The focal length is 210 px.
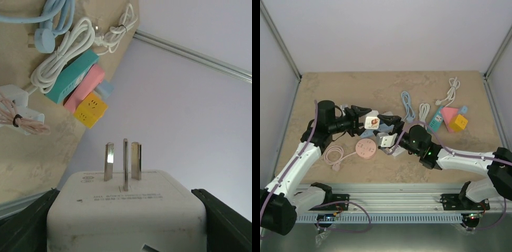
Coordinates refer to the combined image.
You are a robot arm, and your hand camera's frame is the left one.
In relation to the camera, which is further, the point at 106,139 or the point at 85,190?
the point at 106,139

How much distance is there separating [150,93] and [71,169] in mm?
439

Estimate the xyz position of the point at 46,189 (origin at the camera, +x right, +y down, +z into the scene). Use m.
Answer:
(-0.258, 0.206, 0.662)

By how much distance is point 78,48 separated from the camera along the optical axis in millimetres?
405

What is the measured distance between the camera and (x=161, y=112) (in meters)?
0.818

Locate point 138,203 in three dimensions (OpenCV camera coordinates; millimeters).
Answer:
(5, 30, 79)

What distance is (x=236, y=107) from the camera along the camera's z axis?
79.5cm

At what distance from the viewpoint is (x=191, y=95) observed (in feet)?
2.683

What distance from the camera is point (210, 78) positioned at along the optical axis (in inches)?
32.32

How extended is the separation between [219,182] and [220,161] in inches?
3.14

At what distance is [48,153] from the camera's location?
562 mm

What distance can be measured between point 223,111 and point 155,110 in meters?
0.263

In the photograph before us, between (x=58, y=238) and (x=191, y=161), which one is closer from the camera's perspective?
(x=58, y=238)

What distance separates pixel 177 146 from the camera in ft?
2.604

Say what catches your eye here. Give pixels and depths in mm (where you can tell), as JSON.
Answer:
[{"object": "white cord", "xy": [60, 58]}, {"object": "teal block", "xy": [72, 78], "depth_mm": 425}, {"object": "coiled pink cable", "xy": [4, 110]}, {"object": "pink block", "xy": [83, 90], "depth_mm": 498}, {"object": "yellow cube", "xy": [92, 110], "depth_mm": 505}]

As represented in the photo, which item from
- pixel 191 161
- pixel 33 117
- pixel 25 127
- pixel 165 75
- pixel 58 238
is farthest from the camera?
pixel 165 75

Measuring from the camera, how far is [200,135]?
79.3 cm

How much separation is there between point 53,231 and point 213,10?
0.700 m
